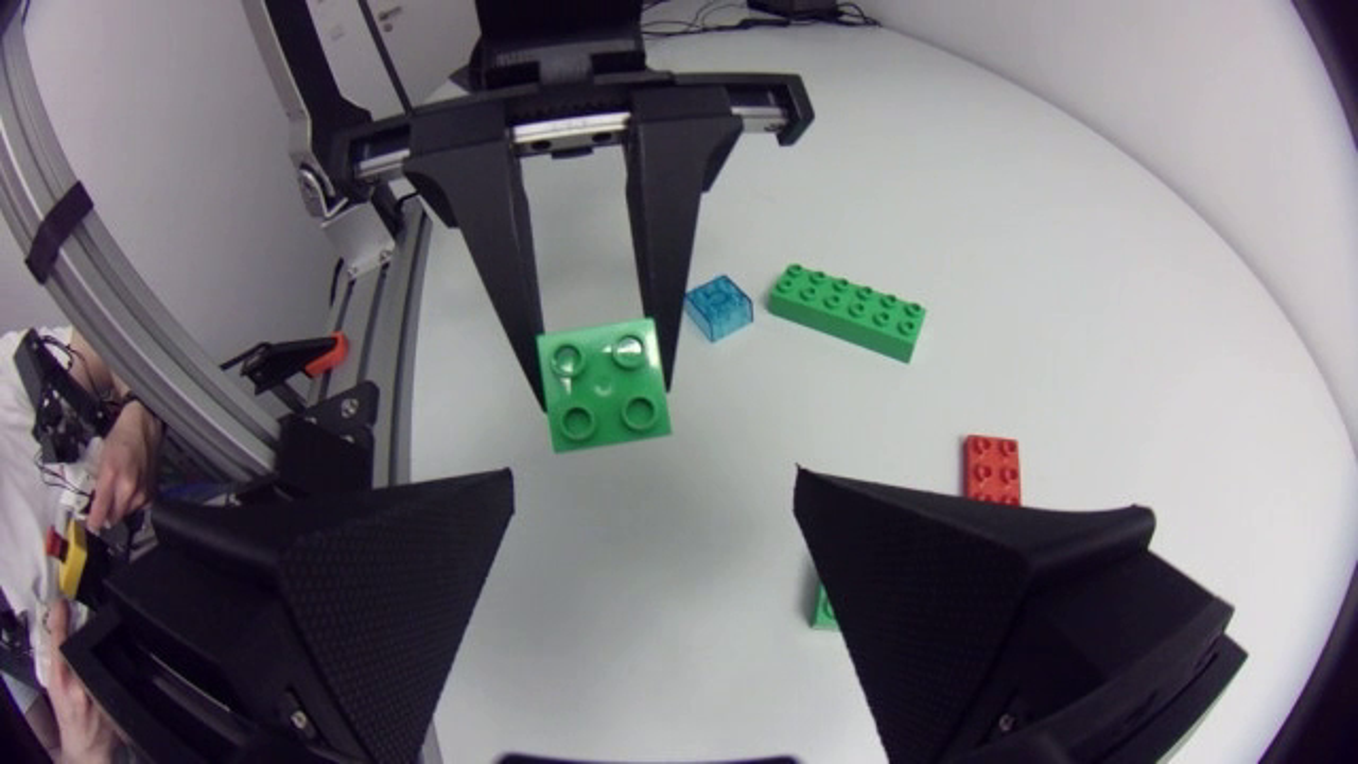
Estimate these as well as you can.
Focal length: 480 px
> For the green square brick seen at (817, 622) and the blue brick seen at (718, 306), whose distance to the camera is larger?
The blue brick is farther.
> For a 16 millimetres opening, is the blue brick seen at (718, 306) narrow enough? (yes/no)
No.
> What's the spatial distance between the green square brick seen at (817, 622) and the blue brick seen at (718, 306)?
Close to 187 millimetres.
